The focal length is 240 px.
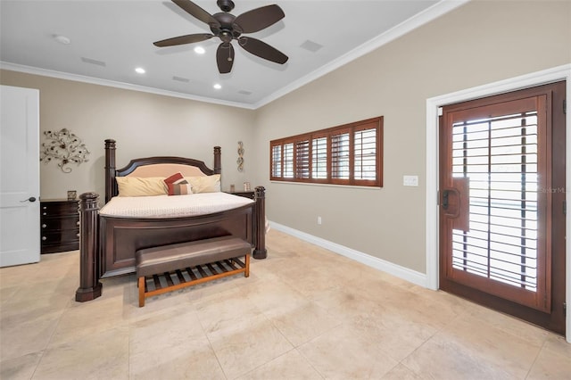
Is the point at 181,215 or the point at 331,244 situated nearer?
the point at 181,215

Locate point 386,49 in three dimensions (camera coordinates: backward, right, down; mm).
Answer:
(-3020, 1296, -1798)

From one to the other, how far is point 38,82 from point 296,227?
5202 mm

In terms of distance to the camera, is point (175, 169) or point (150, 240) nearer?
point (150, 240)

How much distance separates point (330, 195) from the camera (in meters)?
3.94

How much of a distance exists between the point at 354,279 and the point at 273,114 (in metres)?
3.99

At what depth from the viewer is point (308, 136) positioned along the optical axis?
439 cm

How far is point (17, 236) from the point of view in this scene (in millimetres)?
3197

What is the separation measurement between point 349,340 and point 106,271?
8.19ft

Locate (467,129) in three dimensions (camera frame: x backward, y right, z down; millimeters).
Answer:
(-2326, 1798, -594)

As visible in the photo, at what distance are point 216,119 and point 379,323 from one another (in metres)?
5.28

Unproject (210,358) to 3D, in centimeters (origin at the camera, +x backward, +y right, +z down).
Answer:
(-162, -52, 115)

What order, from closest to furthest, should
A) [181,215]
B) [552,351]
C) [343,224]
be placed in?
[552,351] → [181,215] → [343,224]

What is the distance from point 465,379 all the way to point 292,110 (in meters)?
4.47

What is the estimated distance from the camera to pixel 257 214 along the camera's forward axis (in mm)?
3471

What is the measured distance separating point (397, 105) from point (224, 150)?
411 centimetres

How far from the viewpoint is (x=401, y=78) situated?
9.41 ft

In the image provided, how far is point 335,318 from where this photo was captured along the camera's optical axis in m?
2.07

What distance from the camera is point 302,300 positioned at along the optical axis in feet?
7.80

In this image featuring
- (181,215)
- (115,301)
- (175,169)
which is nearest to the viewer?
(115,301)

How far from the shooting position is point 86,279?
2.34 meters

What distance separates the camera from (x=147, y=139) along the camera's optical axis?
16.2 feet

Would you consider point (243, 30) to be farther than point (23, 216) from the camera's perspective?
No
